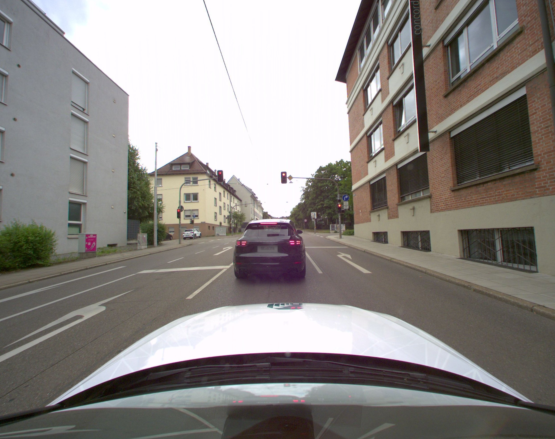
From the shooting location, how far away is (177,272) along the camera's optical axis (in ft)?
23.5

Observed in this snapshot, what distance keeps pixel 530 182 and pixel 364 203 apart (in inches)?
453

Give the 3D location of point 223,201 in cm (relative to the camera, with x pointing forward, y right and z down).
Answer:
(4938, -1224, -412)

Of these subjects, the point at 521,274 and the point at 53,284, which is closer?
the point at 521,274

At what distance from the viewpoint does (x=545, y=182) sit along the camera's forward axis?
517 cm

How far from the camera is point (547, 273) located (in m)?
5.14

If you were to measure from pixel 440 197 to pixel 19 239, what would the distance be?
16791 mm

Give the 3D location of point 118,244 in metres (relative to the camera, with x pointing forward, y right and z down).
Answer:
(17.17, -12.46, 1.95)

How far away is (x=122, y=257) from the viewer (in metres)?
11.9

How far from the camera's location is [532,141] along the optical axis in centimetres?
543

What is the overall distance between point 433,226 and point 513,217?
3.25 m

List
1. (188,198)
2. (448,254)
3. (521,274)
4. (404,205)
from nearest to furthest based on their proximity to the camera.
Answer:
(521,274) → (448,254) → (404,205) → (188,198)

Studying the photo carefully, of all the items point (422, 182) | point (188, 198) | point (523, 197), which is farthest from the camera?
point (188, 198)

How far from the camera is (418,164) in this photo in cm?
1031

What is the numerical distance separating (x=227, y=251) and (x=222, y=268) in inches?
201

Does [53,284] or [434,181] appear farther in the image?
[434,181]

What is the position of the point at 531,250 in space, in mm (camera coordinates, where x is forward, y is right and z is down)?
(5597, 6743, 824)

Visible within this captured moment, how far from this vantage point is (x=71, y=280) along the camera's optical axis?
7182 mm

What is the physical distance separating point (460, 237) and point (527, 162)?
3.06 metres

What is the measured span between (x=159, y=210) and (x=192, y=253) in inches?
443

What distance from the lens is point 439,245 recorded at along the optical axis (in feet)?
28.9

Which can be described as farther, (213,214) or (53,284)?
(213,214)

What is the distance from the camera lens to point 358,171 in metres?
18.1
